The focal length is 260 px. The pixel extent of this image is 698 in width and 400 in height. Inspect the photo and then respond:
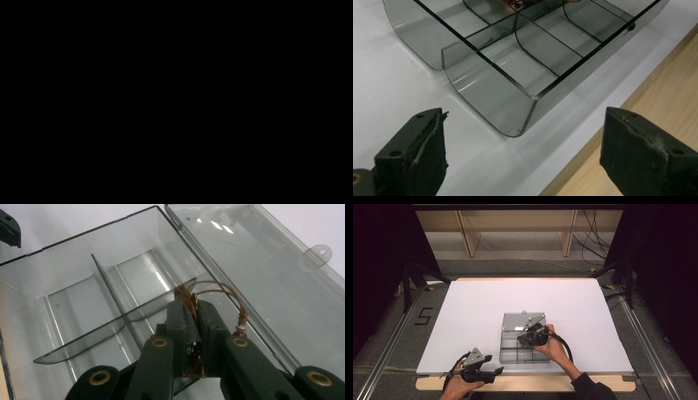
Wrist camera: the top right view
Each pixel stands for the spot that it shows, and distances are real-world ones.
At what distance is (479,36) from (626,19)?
0.495ft

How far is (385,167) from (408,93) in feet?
0.309

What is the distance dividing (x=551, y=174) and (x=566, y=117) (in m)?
0.039

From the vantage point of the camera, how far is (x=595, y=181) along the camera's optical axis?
15.7 cm

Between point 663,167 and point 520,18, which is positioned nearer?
point 663,167

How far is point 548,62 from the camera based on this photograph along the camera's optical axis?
17.6 centimetres

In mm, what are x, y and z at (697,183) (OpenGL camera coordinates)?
(42, -21, -65)

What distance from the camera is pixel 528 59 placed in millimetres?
178

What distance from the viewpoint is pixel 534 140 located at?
0.142m

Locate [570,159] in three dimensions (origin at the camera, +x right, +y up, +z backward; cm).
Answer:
(2.4, -3.3, -14.0)

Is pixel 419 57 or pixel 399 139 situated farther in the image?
pixel 419 57

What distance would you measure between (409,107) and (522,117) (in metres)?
0.068

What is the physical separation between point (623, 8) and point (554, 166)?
0.575 feet

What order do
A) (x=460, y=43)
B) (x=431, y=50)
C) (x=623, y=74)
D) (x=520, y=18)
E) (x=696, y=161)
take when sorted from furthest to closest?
(x=623, y=74) > (x=520, y=18) > (x=431, y=50) > (x=460, y=43) > (x=696, y=161)

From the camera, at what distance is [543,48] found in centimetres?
17.1

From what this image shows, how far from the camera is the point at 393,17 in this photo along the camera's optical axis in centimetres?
15.4

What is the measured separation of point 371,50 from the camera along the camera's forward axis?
156mm

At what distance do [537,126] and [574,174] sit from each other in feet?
0.126

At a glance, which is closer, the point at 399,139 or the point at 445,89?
the point at 399,139

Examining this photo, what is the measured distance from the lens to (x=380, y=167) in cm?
5.8

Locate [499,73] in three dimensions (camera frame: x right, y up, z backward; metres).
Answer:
(-0.011, 0.010, -0.108)

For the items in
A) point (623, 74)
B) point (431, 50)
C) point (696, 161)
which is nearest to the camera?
point (696, 161)

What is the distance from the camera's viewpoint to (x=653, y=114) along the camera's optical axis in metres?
0.202
